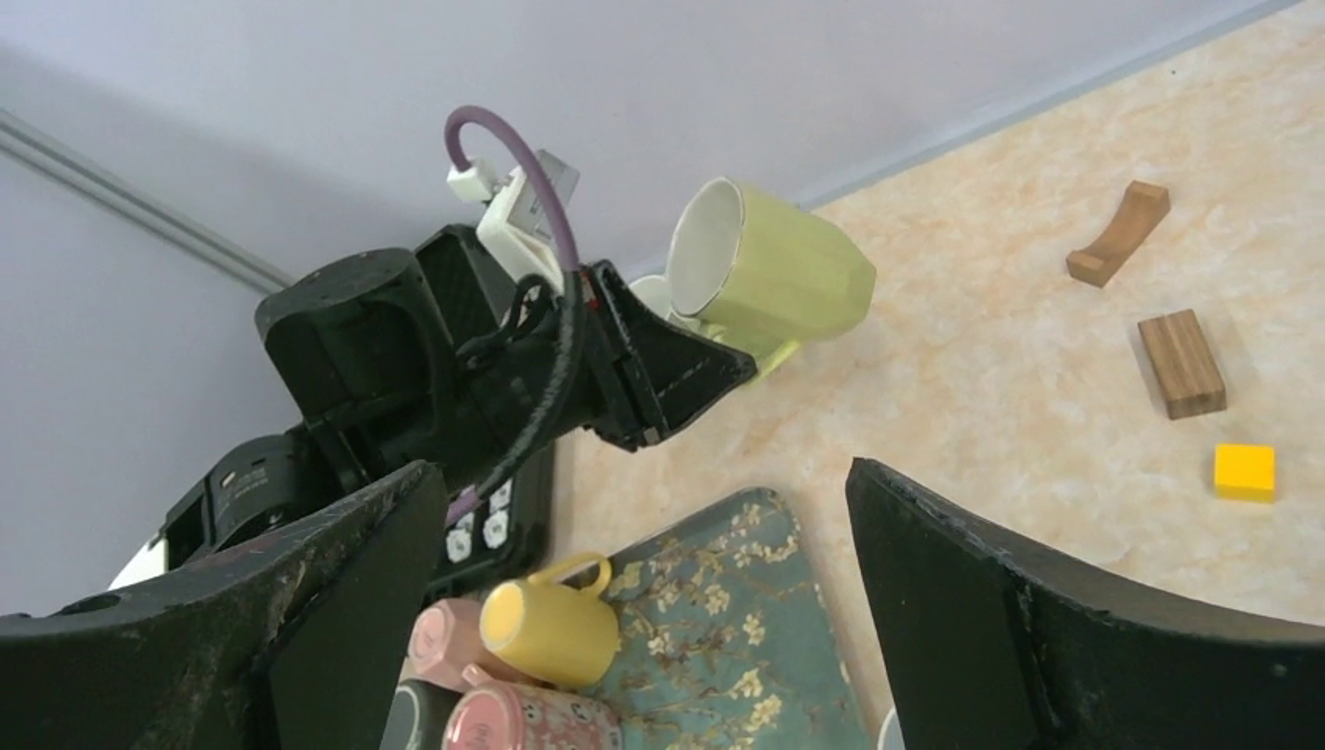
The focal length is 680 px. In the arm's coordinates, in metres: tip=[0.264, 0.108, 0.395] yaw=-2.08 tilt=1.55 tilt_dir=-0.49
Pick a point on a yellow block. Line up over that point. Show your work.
Yellow block: at (1244, 461)
Going straight down, the gripper lands at: (1040, 741)
Error right in the image ≈ 0.154 m
Error up in the image ≈ 0.120 m
Image right, in the arm's axes = (cos(yaw), sin(yaw)) = (cos(-2.08), sin(-2.08)) = (-0.487, -0.873)
Image up, in the arm's axes = (-sin(yaw), cos(yaw)) = (0.873, -0.487)
Move = error right × image right + error up × image up = 0.154 × (-0.487, -0.873) + 0.120 × (0.873, -0.487) = (0.030, -0.193) m
New position = tip + move = (0.264, 0.108) + (0.030, -0.193) = (0.294, -0.085) m
Length of the move = √(0.030² + (-0.193)²) = 0.195 m
Lined up to begin with (within 0.02 m)? 0.195 ≥ 0.02, so no
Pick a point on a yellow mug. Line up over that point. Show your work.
Yellow mug: at (544, 621)
Going straight down, the gripper lands at: (1040, 741)
Error right in the image ≈ -0.324 m
Error up in the image ≈ 0.110 m
Image right, in the arm's axes = (cos(yaw), sin(yaw)) = (cos(-2.08), sin(-2.08)) = (-0.487, -0.873)
Image up, in the arm's axes = (-sin(yaw), cos(yaw)) = (0.873, -0.487)
Move = error right × image right + error up × image up = -0.324 × (-0.487, -0.873) + 0.110 × (0.873, -0.487) = (0.254, 0.229) m
New position = tip + move = (0.264, 0.108) + (0.254, 0.229) = (0.518, 0.337) m
Length of the move = √(0.254² + 0.229²) = 0.342 m
Lined up to begin with (within 0.02 m)? 0.342 ≥ 0.02, so no
